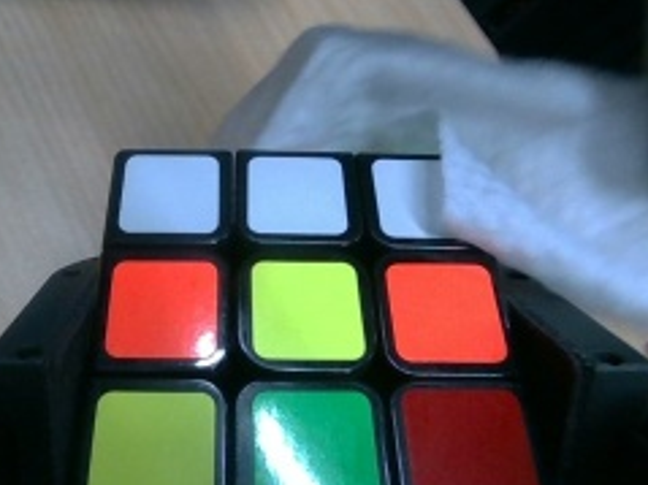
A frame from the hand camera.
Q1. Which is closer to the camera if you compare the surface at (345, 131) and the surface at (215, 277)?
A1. The surface at (215, 277).

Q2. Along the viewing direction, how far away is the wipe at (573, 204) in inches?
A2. Around 4.5 inches.

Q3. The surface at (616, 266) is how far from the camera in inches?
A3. Around 4.4 inches.

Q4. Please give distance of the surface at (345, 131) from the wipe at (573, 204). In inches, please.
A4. Around 1.8 inches.

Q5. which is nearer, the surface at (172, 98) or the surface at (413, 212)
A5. The surface at (413, 212).

